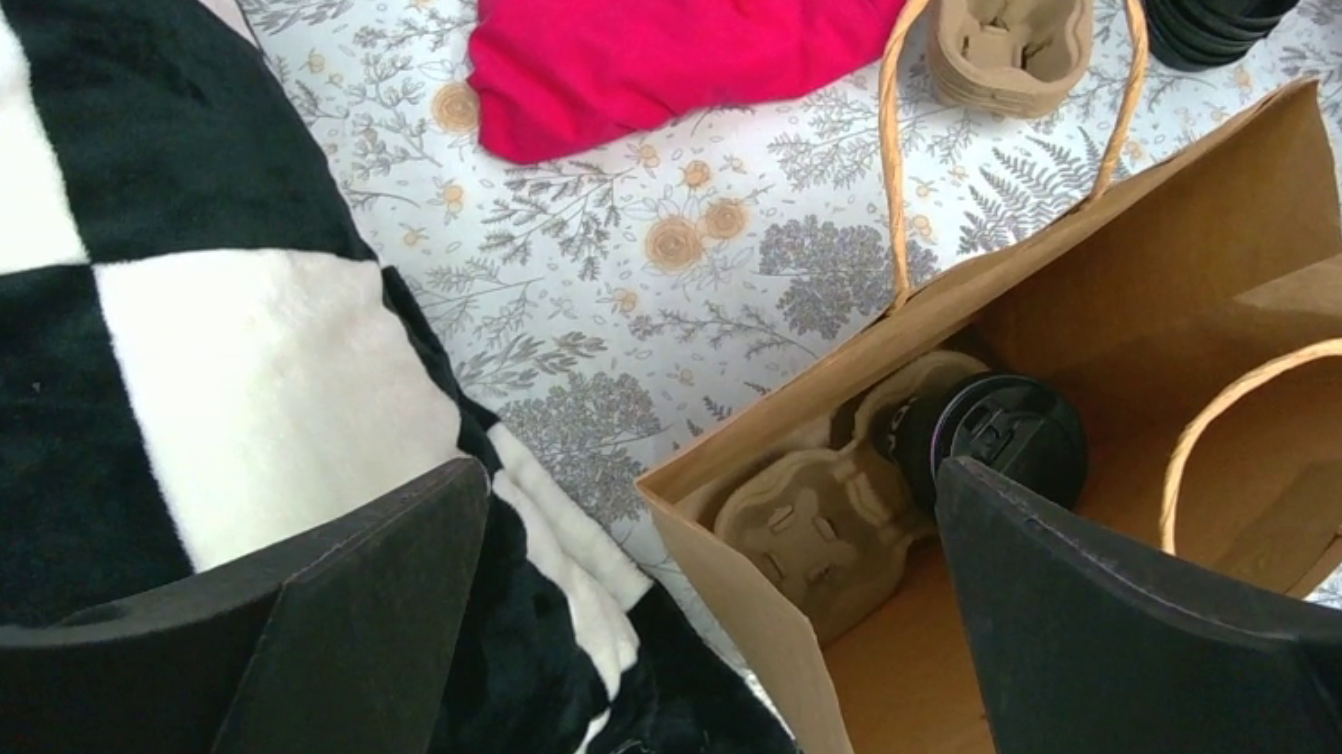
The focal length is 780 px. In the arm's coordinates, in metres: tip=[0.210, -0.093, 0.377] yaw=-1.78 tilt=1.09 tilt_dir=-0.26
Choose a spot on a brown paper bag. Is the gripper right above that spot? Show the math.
Brown paper bag: at (1193, 276)
Where the gripper would land: (669, 512)
Offset right in the picture ≈ 0.202 m
Offset up in the picture ≈ 0.088 m
Picture right, in the arm's axes = (cos(yaw), sin(yaw)) = (cos(-1.78), sin(-1.78)) = (-0.208, -0.978)
Picture up, in the arm's axes = (-sin(yaw), cos(yaw)) = (0.978, -0.208)
Move = offset right × picture right + offset up × picture up = 0.202 × (-0.208, -0.978) + 0.088 × (0.978, -0.208) = (0.044, -0.216) m
Target = tip + move = (0.210, -0.093) + (0.044, -0.216) = (0.254, -0.309) m
Length of the move = √(0.044² + (-0.216)²) = 0.220 m
Lined up (within 0.02 m)? 0.220 ≥ 0.02, so no
